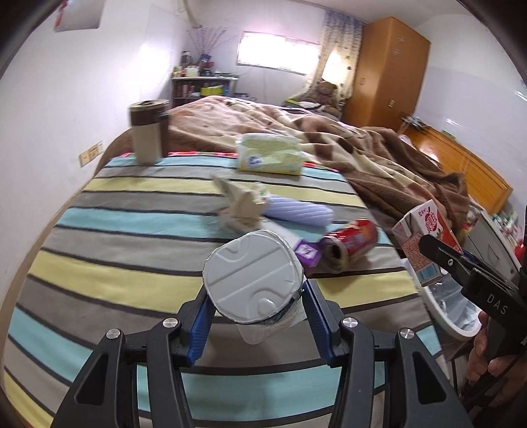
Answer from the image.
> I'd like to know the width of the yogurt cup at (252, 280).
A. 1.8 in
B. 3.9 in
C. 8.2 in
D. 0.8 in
A.
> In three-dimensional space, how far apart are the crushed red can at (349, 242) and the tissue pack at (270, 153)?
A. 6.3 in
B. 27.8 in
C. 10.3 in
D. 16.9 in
C.
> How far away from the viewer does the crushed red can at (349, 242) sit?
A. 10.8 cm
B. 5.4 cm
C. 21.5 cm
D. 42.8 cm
C.
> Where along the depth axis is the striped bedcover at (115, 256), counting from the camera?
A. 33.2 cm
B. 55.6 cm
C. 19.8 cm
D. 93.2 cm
C.
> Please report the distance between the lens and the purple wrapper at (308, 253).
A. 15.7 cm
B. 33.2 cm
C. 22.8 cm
C.
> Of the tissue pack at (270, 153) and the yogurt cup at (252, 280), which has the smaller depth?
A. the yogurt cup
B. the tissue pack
A.
